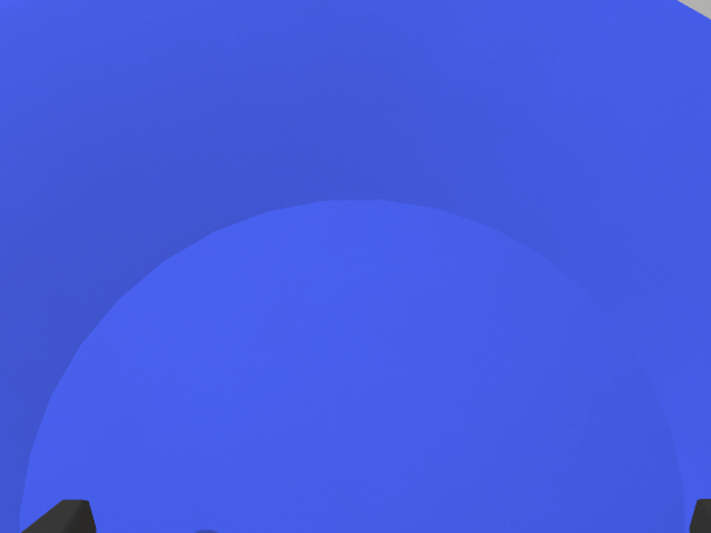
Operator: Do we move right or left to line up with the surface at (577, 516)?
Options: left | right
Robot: right
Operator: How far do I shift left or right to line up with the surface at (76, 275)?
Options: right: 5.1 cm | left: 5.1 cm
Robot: left: 5.1 cm
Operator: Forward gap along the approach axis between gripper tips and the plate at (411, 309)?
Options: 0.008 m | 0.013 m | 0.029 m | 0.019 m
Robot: 0.029 m
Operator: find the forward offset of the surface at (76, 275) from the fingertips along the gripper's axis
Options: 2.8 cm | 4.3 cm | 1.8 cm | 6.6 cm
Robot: 2.8 cm
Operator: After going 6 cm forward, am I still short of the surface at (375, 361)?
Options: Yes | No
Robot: No
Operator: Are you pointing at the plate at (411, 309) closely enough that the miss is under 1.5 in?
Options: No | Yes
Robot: Yes
